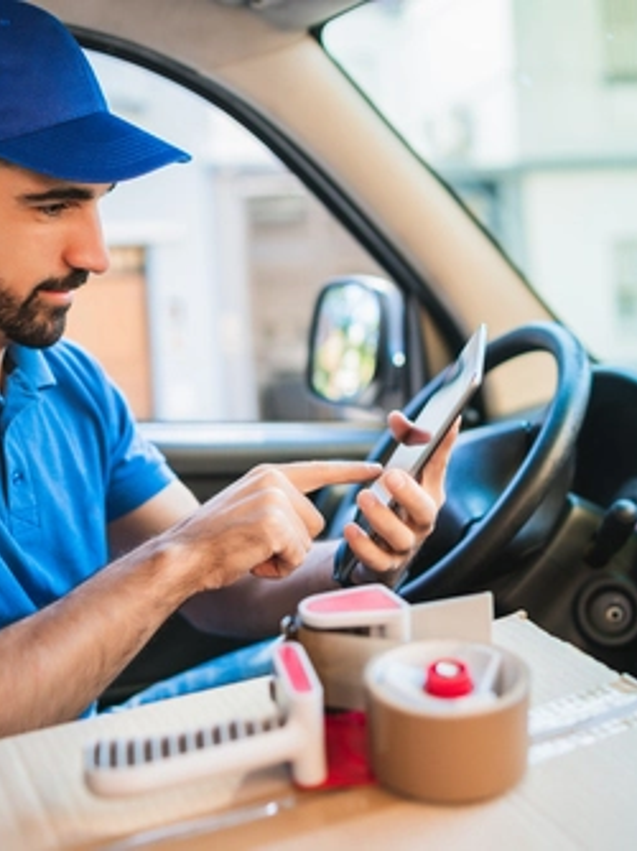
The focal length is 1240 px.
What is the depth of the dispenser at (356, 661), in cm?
70.0
